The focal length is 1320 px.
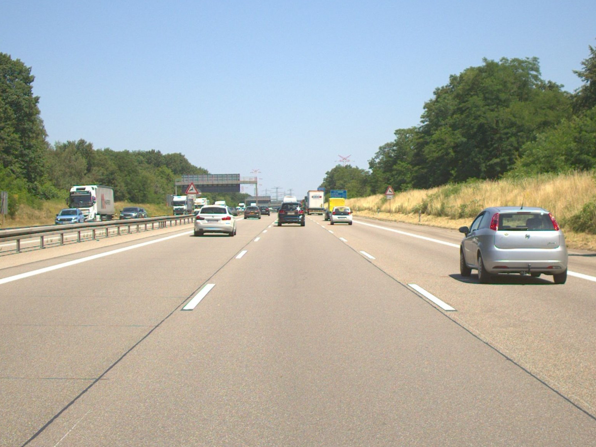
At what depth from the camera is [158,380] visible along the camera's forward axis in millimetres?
11325

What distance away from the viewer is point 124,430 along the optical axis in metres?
8.89

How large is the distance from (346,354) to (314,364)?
959 millimetres

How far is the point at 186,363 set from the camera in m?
12.7

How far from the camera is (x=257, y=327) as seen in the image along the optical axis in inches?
641

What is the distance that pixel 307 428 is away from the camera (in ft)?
29.6

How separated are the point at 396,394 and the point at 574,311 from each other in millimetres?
8929

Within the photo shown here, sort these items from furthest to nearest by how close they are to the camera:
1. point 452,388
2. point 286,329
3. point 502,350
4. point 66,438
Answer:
point 286,329
point 502,350
point 452,388
point 66,438

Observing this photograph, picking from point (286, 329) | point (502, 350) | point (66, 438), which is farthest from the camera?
point (286, 329)

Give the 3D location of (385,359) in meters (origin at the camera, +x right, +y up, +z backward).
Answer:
(0.85, -1.32, -12.86)

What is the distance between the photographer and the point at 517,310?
18.8m

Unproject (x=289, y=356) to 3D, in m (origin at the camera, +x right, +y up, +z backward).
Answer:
(-0.09, -1.32, -13.24)

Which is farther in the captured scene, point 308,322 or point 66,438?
point 308,322

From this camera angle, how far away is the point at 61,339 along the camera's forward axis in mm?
14641

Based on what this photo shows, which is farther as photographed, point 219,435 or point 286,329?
point 286,329

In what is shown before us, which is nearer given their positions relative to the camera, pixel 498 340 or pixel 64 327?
pixel 498 340

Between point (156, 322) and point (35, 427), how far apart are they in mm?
7927

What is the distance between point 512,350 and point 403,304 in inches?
234

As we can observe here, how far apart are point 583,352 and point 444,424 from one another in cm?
497

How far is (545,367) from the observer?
1225 cm

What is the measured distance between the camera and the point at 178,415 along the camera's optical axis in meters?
9.49

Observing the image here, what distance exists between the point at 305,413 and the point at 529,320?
8267mm

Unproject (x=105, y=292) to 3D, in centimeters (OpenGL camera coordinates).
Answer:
(-316, -114, -2181)
